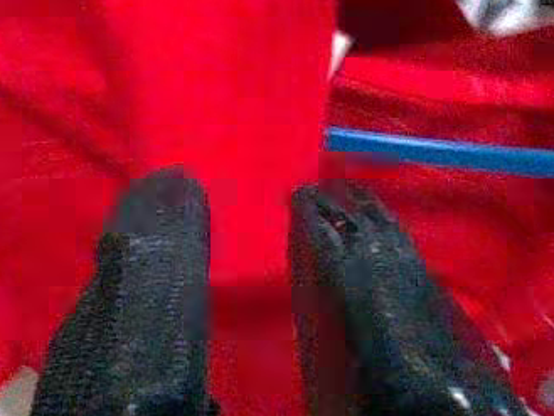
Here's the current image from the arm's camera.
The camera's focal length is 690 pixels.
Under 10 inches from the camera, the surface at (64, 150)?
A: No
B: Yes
B
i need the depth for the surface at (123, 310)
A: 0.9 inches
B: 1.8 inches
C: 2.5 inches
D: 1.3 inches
C
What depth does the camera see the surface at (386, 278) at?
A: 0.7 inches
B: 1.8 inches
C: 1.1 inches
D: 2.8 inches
D
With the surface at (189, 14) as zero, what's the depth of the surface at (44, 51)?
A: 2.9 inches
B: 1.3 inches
B
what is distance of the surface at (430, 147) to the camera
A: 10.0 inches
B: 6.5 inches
B
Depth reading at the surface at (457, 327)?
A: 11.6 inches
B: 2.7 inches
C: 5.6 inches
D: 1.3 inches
B
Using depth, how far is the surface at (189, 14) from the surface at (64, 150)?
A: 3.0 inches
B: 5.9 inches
A
